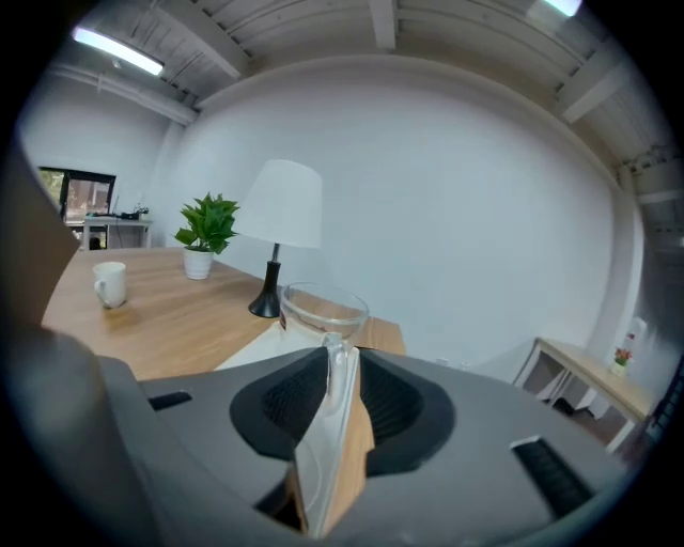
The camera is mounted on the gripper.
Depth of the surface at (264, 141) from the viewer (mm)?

1120

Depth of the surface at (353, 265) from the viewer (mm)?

1027

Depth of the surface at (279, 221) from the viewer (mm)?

275

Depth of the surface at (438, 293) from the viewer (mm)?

919

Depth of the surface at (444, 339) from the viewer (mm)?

935

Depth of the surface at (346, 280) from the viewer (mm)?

1048

